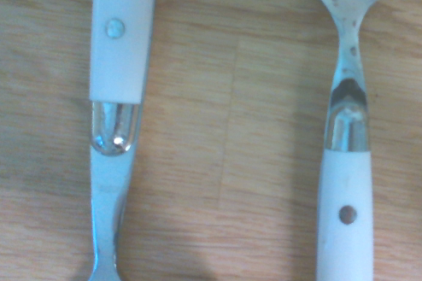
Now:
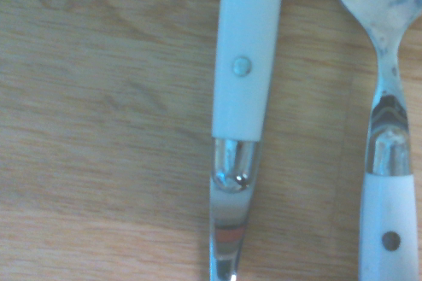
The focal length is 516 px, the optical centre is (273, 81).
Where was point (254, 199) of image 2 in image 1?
[142, 163]
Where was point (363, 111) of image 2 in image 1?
[249, 74]
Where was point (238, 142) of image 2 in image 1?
[117, 105]
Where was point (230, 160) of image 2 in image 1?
[107, 123]
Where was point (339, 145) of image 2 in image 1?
[226, 108]
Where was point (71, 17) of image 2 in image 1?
out of view
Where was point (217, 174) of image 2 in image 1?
[95, 138]
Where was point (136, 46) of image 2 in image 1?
[16, 13]
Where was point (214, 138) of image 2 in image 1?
[91, 101]
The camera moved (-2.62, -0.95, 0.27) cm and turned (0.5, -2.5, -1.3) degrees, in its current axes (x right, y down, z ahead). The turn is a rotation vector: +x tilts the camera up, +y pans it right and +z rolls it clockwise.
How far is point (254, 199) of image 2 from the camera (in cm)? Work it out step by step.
Match in image 1: (142, 163)
Lens distortion: small
With the camera's turn undone = (142, 163) rotated by (-0.5, 2.5, 1.3) degrees = (164, 164)
Parallax in x = 164 - 254 = -90 px
Pixels from centre = 164 - 273 = -109 px
Depth = (focal length * move right - pixels from centre * move ahead) / parallax = (516 * (-2.62) - (-109) * 0.27) / (-90) = (-1351.92 - (-29.43)) / (-90) = -1322.49 / (-90) = 14.7 cm
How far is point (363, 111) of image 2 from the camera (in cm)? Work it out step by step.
Match in image 1: (249, 74)
Lens distortion: small
With the camera's turn undone = (249, 74) rotated by (-0.5, 2.5, 1.3) degrees = (272, 78)
Parallax in x = 272 - 363 = -91 px
Pixels from centre = 272 - 273 = -1 px
Depth = (focal length * move right - pixels from centre * move ahead) / parallax = (516 * (-2.62) - (-1) * 0.27) / (-91) = (-1351.92 - (-0.27)) / (-91) = -1351.65 / (-91) = 14.9 cm
